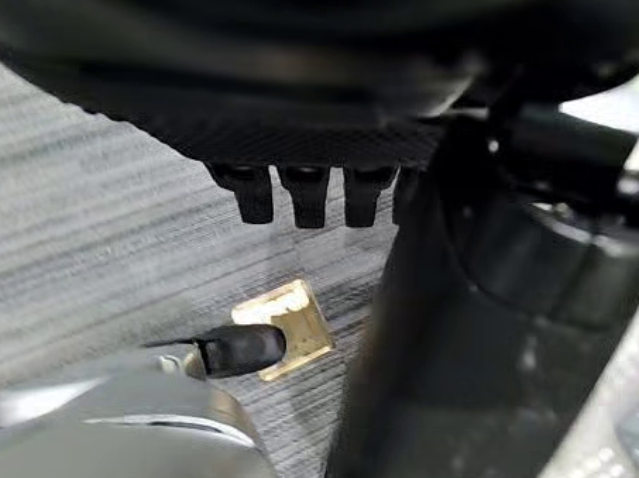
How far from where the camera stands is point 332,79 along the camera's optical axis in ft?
0.173

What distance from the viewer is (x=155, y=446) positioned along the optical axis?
0.103 m

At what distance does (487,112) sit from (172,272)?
58.6 centimetres

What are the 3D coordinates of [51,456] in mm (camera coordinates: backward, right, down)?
(-96, -61, 49)

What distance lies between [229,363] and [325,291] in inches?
6.68

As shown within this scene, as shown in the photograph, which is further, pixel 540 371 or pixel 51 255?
pixel 51 255

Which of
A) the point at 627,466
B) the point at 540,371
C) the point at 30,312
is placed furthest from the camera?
the point at 30,312

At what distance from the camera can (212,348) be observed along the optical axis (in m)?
0.533

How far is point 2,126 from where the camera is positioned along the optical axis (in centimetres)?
60.7

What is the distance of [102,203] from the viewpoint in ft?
1.976

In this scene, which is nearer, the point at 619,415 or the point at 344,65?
the point at 344,65

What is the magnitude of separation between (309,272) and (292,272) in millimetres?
25

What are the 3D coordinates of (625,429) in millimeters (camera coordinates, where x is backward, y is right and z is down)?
(-249, 197, 122)

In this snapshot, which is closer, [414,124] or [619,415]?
[414,124]

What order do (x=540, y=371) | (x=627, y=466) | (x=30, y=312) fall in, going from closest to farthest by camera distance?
1. (x=540, y=371)
2. (x=627, y=466)
3. (x=30, y=312)

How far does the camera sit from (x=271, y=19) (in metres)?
0.048

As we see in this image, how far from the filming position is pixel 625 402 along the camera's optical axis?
26.3 centimetres

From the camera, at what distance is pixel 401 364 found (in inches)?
2.18

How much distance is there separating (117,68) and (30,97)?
687mm

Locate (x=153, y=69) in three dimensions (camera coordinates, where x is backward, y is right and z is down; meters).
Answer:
(-0.056, -0.020, -0.020)

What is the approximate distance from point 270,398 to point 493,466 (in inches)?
22.41

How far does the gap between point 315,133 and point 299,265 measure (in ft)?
1.818

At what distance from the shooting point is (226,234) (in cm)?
61.6
